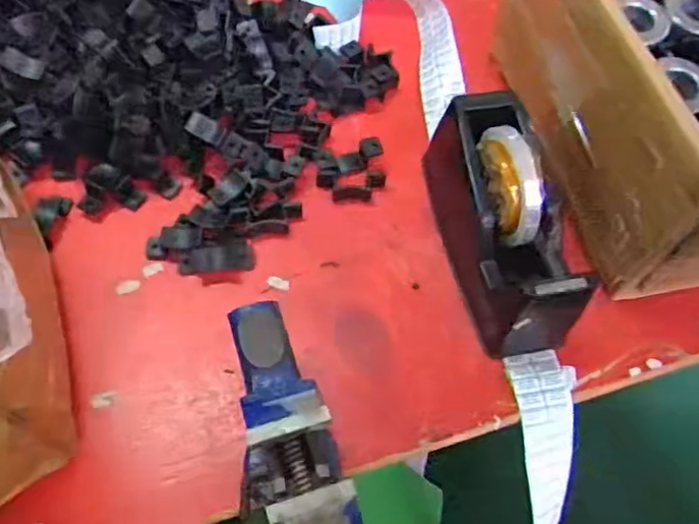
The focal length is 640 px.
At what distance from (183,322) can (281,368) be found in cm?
13.8

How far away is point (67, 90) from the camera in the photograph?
533mm

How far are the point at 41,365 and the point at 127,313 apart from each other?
0.121 m

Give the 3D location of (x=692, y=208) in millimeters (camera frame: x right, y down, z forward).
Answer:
(221, -35, 422)

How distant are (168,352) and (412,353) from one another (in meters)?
0.197

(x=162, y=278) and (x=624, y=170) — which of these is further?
(x=162, y=278)

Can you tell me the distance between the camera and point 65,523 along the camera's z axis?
45.3cm

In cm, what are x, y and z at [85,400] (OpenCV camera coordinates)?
(-20.6, 10.8, 49.5)

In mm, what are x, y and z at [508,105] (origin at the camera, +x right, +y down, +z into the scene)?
(124, -123, 506)

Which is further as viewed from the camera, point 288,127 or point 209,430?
point 288,127

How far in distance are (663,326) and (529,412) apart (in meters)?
0.128

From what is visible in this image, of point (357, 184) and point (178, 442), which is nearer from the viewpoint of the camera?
point (178, 442)

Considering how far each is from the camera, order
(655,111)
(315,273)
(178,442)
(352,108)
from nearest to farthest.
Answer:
(655,111) < (178,442) < (315,273) < (352,108)

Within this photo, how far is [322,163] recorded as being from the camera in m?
0.582

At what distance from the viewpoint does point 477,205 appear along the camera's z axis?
50.5cm

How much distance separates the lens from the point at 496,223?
49.5 centimetres

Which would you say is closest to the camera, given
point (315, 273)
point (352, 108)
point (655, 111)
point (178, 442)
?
point (655, 111)

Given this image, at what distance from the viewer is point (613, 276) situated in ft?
1.722

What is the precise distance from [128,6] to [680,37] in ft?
1.605

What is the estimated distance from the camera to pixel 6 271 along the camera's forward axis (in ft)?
1.234

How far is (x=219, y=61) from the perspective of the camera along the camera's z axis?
56.1 centimetres

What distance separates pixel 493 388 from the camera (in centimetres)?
50.7

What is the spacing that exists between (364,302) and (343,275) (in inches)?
1.23
